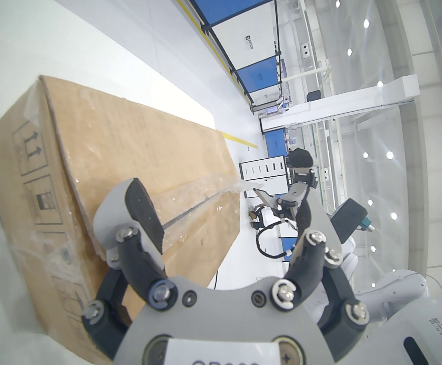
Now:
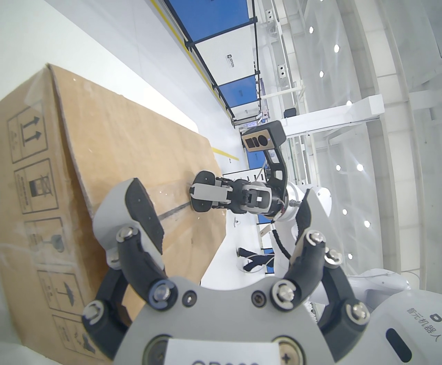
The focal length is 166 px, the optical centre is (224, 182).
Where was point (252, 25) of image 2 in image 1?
[272, 2]
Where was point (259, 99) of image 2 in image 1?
[280, 82]
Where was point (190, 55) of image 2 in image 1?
[207, 39]
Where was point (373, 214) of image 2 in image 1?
[402, 206]
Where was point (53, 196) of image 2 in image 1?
[57, 211]
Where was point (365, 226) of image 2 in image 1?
[392, 219]
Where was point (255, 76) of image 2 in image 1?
[276, 57]
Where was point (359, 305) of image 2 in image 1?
on the gripper
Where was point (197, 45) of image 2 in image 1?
[213, 27]
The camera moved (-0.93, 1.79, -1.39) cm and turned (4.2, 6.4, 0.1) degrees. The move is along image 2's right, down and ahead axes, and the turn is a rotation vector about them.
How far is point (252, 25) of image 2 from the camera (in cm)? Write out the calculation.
Match in image 1: (272, 2)
Lens distortion: too large to triangulate
Estimated depth ≈ 228.8 cm
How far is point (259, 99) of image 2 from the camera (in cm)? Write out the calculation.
Match in image 1: (280, 82)
Lens distortion: small
With the camera's turn undone = (280, 82) rotated by (-4.2, -6.4, -0.1) degrees = (258, 100)
Shift in x = 258 - 259 = -1 px, too small to triangulate
Estimated depth ≈ 455.7 cm
